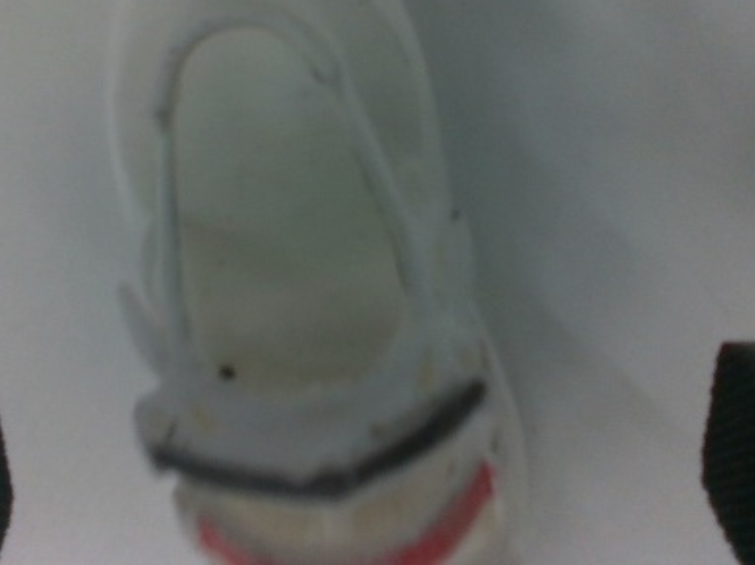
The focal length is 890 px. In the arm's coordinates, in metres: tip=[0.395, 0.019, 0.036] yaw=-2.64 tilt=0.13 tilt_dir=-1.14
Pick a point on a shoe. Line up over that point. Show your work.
Shoe: at (285, 249)
Where the gripper would land: (343, 325)
Offset right in the picture: about -0.009 m
Offset up in the picture: about 0.014 m
Picture right, in the arm's axes = (cos(yaw), sin(yaw)) = (cos(-2.64), sin(-2.64)) = (-0.877, -0.481)
Picture up, in the arm's axes = (-sin(yaw), cos(yaw)) = (0.481, -0.877)
Move = offset right * picture right + offset up * picture up = -0.009 * (-0.877, -0.481) + 0.014 * (0.481, -0.877) = (0.015, -0.008) m
Target = tip + move = (0.395, 0.019) + (0.015, -0.008) = (0.410, 0.011) m
Distance to move = sqrt(0.015^2 + (-0.008)^2) = 0.017 m
Lined up before moving (within 0.02 m)? 0.017 < 0.02, so yes
